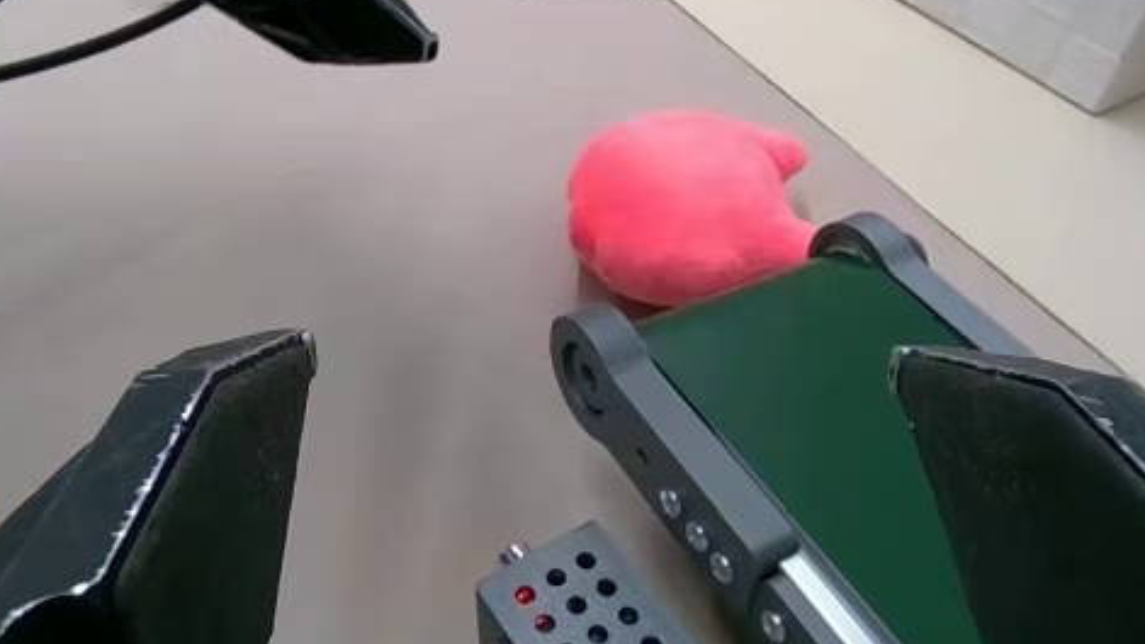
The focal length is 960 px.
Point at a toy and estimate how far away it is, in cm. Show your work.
Pixel: (681, 212)
Edge pixels: (571, 214), (789, 200)
Apparent size = √((789 − 571)² + (214 − 200)²) = 218 px
Real size ≈ 8.4 cm
Depth = focal length × real size ÷ apparent size = 960 × 8.4 ÷ 218 = 37.0 cm
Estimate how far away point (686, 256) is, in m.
0.339
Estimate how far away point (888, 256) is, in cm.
30.0
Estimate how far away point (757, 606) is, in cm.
23.0
